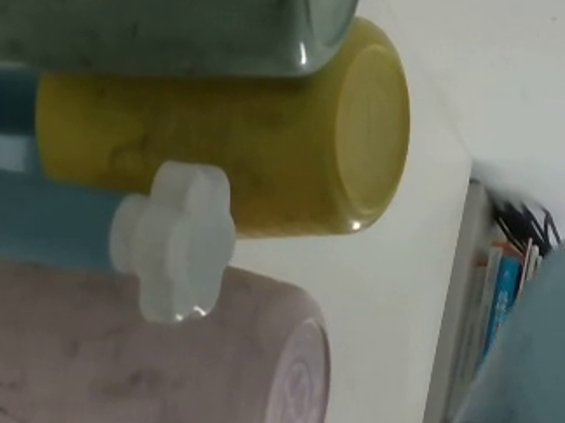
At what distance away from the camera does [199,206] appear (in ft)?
0.667

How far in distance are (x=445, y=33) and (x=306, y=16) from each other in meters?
0.565

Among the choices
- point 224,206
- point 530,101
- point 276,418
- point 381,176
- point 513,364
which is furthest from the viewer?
point 530,101

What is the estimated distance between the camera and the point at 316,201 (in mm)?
269

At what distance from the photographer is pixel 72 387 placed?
0.811ft

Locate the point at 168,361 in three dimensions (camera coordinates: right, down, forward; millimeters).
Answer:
(-26, 34, 241)

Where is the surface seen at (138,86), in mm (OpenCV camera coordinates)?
(-37, -32, 276)

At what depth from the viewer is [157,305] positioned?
201mm

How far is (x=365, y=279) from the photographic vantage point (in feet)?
2.640

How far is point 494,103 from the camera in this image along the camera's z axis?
2.869ft

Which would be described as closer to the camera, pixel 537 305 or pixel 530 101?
pixel 537 305

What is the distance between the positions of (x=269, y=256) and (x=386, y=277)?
24.6 centimetres

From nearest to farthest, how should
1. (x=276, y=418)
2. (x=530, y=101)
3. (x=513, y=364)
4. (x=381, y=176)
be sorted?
1. (x=513, y=364)
2. (x=276, y=418)
3. (x=381, y=176)
4. (x=530, y=101)

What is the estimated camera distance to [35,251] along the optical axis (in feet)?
0.718

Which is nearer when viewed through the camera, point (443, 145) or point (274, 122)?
point (274, 122)

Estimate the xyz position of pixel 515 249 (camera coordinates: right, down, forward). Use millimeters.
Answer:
(242, 40, 1082)

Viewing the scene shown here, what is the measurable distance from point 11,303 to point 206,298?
66 millimetres

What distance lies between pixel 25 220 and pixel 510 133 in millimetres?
754

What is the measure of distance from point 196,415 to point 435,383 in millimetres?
847

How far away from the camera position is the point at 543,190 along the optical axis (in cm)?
105.4

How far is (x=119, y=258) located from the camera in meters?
0.205

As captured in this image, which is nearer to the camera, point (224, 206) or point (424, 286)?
point (224, 206)

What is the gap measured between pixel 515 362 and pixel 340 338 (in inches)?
26.06
